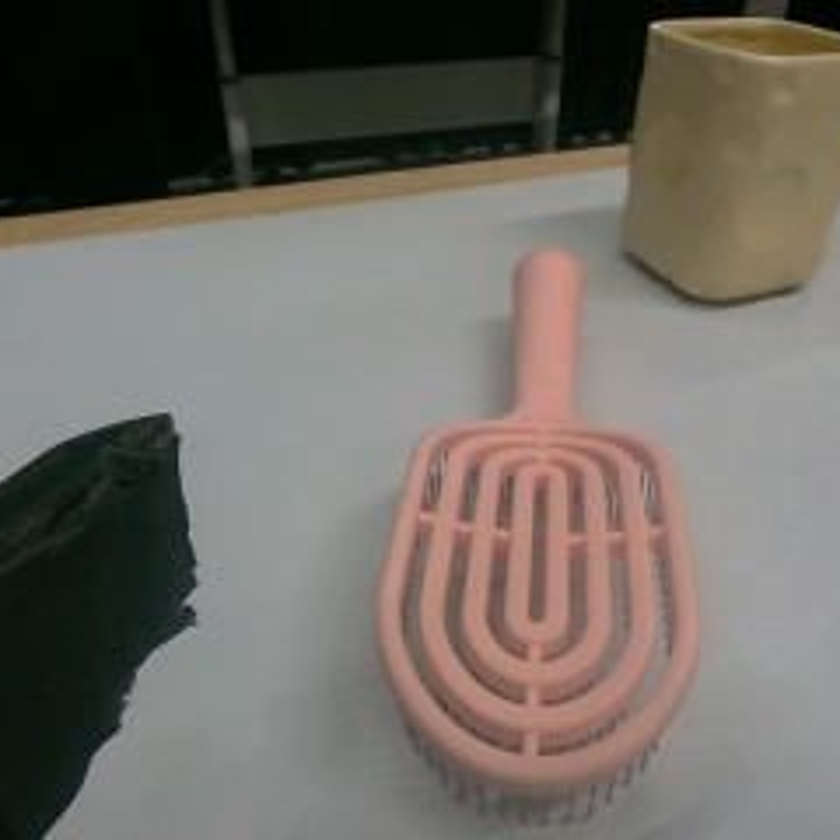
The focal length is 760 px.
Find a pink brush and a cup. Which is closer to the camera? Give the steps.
Pink brush: pixel (537, 582), depth ≈ 18.1 cm
Cup: pixel (761, 85), depth ≈ 29.9 cm
Depths: 18.1 < 29.9
Answer: pink brush
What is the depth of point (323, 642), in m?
0.20
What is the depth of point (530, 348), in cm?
27.1
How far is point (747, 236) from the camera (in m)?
0.34
